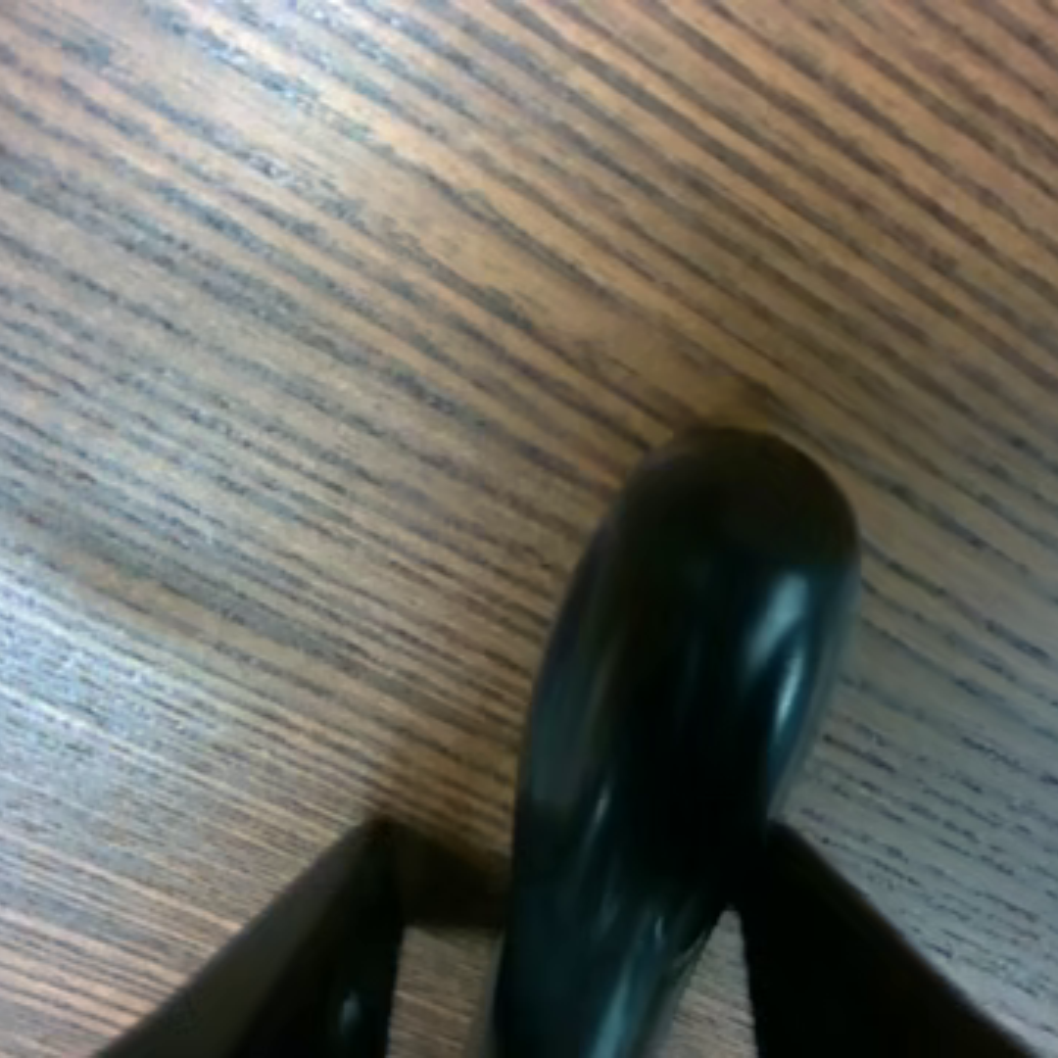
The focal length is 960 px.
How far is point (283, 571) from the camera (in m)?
0.090
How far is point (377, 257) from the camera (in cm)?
8.1
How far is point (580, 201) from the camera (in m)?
0.080
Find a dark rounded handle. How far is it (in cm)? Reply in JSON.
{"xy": [692, 650], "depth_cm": 6.3}
